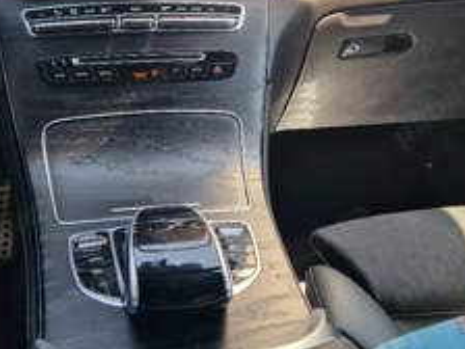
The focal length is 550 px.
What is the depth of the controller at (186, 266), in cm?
42.7
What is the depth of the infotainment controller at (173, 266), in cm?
42.7
